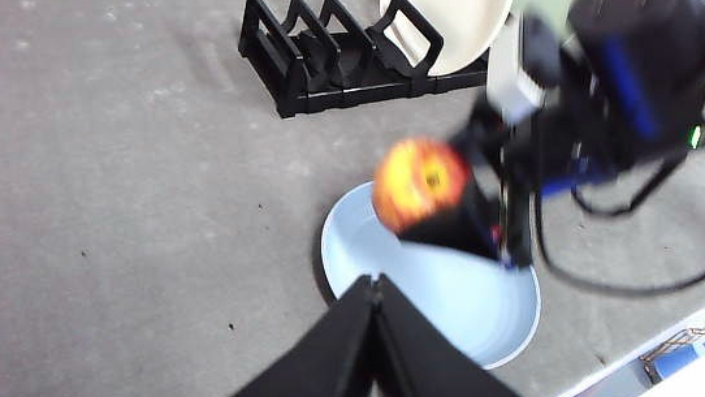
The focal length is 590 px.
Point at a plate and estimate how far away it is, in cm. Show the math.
Location: (483, 303)
Edges: (325, 224), (532, 335)
Size in pixels = sqrt((532 - 325)**2 + (335 - 224)**2) = 235 px
Actual size ~ 19.5 cm
Depth = focal length * actual size / size in pixels = 590 * 19.5 / 235 = 49.0 cm
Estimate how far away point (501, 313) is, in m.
0.51
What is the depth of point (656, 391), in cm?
51.5
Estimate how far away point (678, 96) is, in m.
0.32
